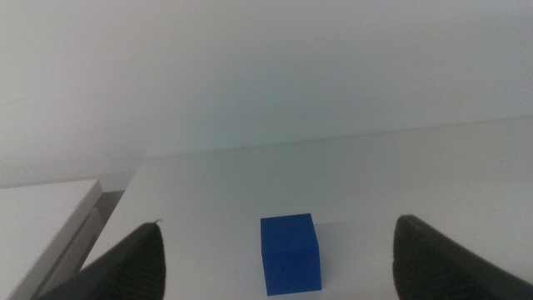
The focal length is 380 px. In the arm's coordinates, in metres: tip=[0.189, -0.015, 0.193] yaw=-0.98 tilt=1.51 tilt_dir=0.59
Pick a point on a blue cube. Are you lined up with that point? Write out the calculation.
Blue cube: pixel (289, 253)
Spot straight below the gripper: below the image
Gap right in the image: about 0.004 m
Gap up in the image: about 0.155 m
Image right, in the arm's axes = (cos(yaw), sin(yaw)) = (cos(-0.98), sin(-0.98)) = (0.557, -0.830)
Image up, in the arm's axes = (-sin(yaw), cos(yaw)) = (0.830, 0.557)
Move = gap right * image right + gap up * image up = 0.004 * (0.557, -0.830) + 0.155 * (0.830, 0.557) = (0.131, 0.083) m
Goal = tip + move = (0.189, -0.015) + (0.131, 0.083) = (0.320, 0.068) m
Length of the move = sqrt(0.131^2 + 0.083^2) = 0.155 m
Lined up (within 0.02 m)? 0.155 >= 0.02, so no
